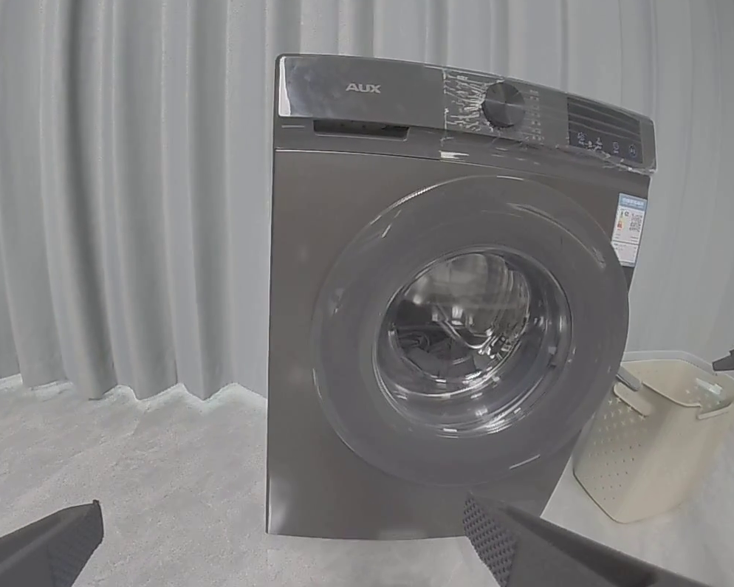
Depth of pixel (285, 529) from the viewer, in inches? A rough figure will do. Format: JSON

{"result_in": 26}

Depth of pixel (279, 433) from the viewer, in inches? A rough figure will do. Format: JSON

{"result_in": 23}

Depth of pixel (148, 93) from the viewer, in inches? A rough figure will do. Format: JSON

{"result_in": 33}

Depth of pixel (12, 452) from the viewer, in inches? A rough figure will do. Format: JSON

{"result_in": 26}

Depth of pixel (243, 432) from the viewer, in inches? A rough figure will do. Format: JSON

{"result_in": 39}

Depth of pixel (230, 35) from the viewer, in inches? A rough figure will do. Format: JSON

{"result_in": 33}

